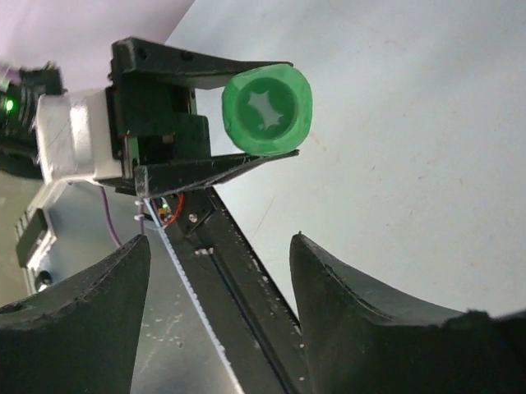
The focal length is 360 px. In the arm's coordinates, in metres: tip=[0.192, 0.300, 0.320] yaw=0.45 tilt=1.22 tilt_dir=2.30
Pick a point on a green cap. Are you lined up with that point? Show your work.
Green cap: pixel (267, 93)
Going straight down, the gripper lands at: (392, 265)
Gap right in the picture ~ -0.002 m
Gap up in the picture ~ 0.092 m
Picture right, in the arm's axes = (cos(yaw), sin(yaw)) = (cos(0.45), sin(0.45)) = (0.900, 0.435)
Picture up, in the arm's axes = (-sin(yaw), cos(yaw)) = (-0.435, 0.900)
Move = gap right * picture right + gap up * picture up = -0.002 * (0.900, 0.435) + 0.092 * (-0.435, 0.900) = (-0.042, 0.082) m
Goal = tip + move = (0.192, 0.300) + (-0.042, 0.082) = (0.150, 0.382) m
Length of the move = sqrt((-0.042)**2 + 0.082**2) = 0.092 m
Lined up (within 0.02 m)? 0.092 >= 0.02, so no
